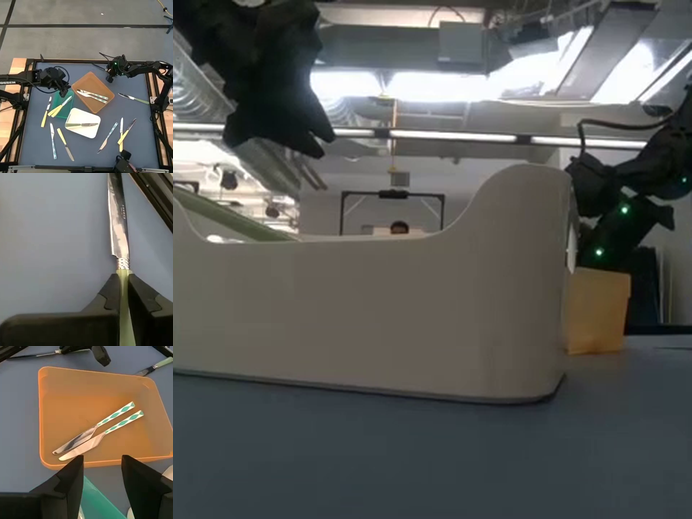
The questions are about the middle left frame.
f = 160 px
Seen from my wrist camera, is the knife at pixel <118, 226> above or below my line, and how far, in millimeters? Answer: 37 up
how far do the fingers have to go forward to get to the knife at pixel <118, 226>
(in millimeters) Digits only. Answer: 22
